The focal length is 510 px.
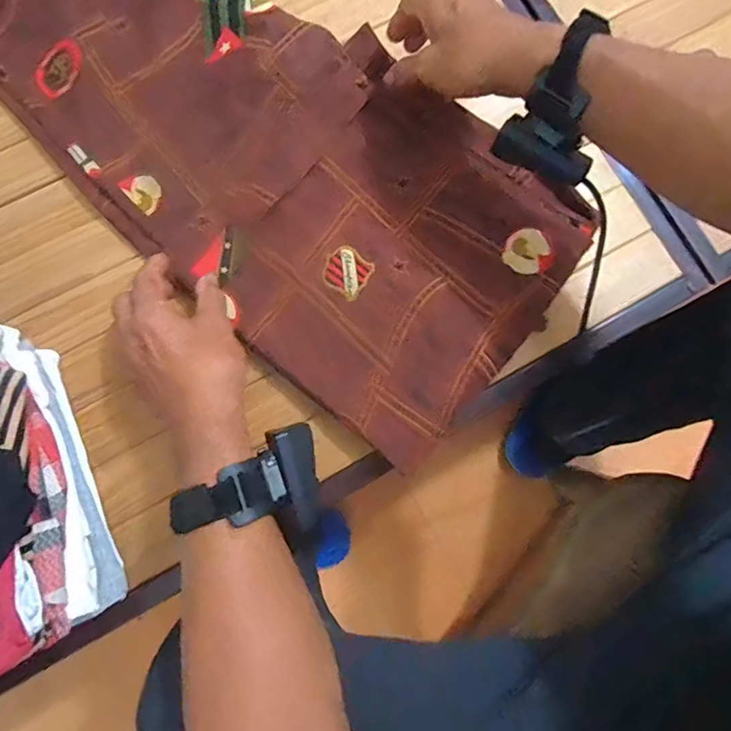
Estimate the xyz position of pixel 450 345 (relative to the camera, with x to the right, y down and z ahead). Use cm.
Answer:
(6.9, -1.9, 42.5)

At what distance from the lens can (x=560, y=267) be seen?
17.59 inches

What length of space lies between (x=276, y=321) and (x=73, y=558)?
22.5cm

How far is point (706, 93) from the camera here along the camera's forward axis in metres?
0.272

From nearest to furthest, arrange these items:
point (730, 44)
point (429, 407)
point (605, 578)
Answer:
1. point (429, 407)
2. point (605, 578)
3. point (730, 44)

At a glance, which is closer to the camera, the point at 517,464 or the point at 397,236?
the point at 397,236

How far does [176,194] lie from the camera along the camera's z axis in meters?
0.431

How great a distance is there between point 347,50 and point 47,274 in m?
0.336

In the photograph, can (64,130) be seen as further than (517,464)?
No

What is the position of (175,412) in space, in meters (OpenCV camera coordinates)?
(-0.129, 0.030, 0.344)

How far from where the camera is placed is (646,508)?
589 mm

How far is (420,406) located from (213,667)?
0.224m

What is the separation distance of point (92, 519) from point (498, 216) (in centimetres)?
41.4

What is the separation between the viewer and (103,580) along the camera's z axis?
39.3cm

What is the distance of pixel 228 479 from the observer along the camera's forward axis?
0.315m

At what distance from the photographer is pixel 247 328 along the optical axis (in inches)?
16.50

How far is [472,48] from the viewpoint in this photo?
0.326m

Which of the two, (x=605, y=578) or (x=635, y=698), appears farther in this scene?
(x=605, y=578)

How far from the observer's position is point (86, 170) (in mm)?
422

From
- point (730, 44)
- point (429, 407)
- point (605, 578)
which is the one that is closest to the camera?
point (429, 407)

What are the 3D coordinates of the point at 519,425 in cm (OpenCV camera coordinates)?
(22.4, 8.4, 77.6)

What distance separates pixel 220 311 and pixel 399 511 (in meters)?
0.542

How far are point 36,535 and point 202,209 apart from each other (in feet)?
0.904
